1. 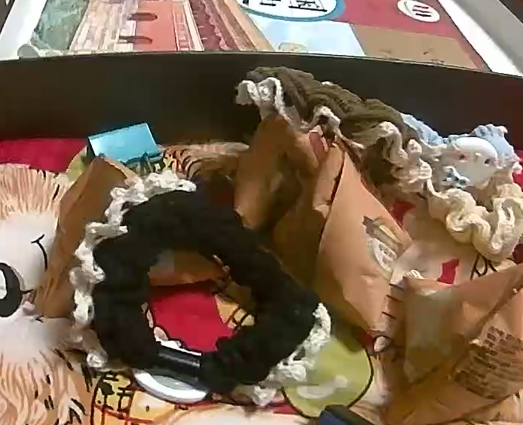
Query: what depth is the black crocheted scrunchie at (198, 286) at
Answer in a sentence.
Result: The black crocheted scrunchie at (198, 286) lies at roughly 17.6 centimeters from the camera.
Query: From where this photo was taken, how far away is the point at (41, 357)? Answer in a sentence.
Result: Along the camera's viewing axis, the point at (41, 357) is 15.2 centimeters out.
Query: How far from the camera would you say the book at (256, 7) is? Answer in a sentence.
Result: The book at (256, 7) appears at a camera distance of 32.8 centimeters.
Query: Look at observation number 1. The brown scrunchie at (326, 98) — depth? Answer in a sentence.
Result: The brown scrunchie at (326, 98) sits 17.4 centimeters from the camera.
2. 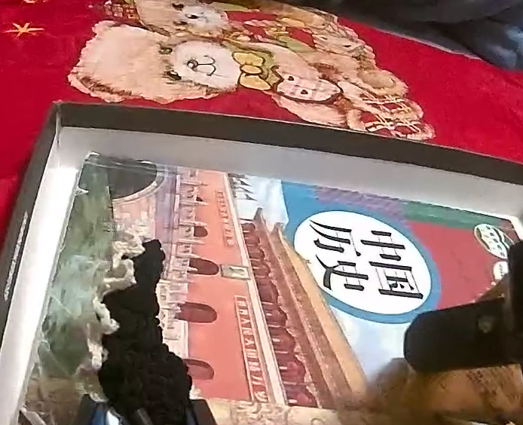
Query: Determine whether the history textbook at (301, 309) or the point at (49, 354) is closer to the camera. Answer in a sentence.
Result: Weighing the history textbook at (301, 309) against the point at (49, 354) for camera distance, the nearer is the point at (49, 354).
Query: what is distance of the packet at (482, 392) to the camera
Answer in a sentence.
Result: The packet at (482, 392) sits 17.0 centimeters from the camera.
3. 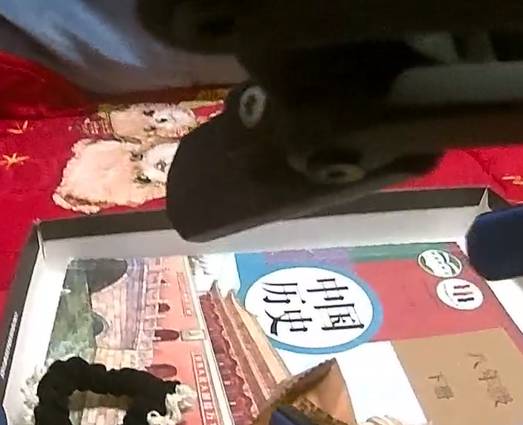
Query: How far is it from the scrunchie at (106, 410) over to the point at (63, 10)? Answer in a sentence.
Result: The distance separating the scrunchie at (106, 410) and the point at (63, 10) is roughly 48.3 centimeters.
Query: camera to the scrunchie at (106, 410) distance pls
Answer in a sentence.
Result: The scrunchie at (106, 410) appears at a camera distance of 23.5 centimeters.
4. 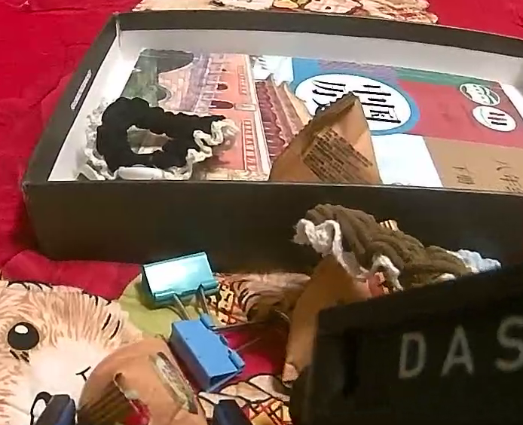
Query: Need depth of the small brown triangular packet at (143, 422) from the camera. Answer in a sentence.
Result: The camera depth at the small brown triangular packet at (143, 422) is 12.7 centimeters.
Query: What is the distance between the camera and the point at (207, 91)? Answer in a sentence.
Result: The image puts the point at (207, 91) at a depth of 34.7 centimeters.
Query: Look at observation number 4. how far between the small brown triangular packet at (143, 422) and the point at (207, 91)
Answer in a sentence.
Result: In the real scene, the small brown triangular packet at (143, 422) and the point at (207, 91) are separated by 25.5 centimeters, point to point.
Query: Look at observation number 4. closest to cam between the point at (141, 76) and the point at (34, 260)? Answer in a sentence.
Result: Between the point at (141, 76) and the point at (34, 260), the one more in the foreground is the point at (34, 260).
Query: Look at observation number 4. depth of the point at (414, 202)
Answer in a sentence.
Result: Looking through the camera, the point at (414, 202) is about 21.5 centimeters away.
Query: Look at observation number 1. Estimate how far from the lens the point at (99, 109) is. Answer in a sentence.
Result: The camera depth at the point at (99, 109) is 21.8 centimeters.
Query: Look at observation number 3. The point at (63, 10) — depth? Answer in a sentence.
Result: Measured from the camera, the point at (63, 10) is 57.0 centimeters away.
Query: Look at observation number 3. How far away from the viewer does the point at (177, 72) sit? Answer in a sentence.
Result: From where the picture was taken, the point at (177, 72) is about 65.5 centimeters away.
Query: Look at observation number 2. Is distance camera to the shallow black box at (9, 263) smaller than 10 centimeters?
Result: Nope.
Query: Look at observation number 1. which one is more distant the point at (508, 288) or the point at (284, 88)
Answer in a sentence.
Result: Of the point at (508, 288) and the point at (284, 88), the more distant from the viewpoint is the point at (284, 88).
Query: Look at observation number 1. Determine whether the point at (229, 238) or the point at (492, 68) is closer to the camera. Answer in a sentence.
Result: Of the two, the point at (229, 238) and the point at (492, 68), the one nearest the camera is the point at (229, 238).
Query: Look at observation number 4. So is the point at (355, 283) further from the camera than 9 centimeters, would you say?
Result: Yep.
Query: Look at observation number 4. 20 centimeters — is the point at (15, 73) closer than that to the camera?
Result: Nope.
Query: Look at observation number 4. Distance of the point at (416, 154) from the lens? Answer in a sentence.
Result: From where the picture was taken, the point at (416, 154) is about 30.4 centimeters away.
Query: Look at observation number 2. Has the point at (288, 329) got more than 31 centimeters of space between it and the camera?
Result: Nope.
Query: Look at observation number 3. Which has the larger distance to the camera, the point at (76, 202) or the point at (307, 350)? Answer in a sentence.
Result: Of the point at (76, 202) and the point at (307, 350), the camera is farther from the point at (76, 202).
